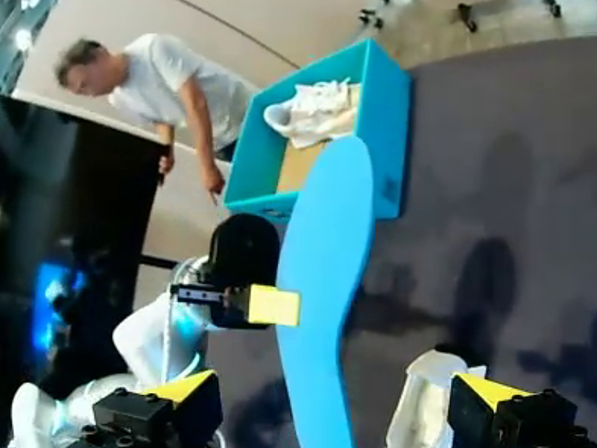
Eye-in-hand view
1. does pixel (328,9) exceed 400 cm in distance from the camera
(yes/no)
No.
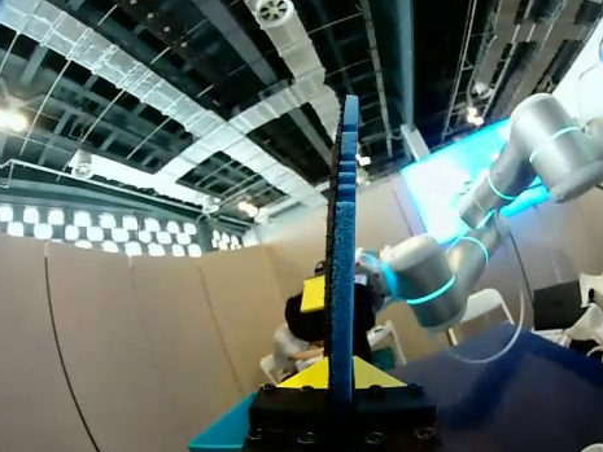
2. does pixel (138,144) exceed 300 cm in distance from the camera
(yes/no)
Yes.
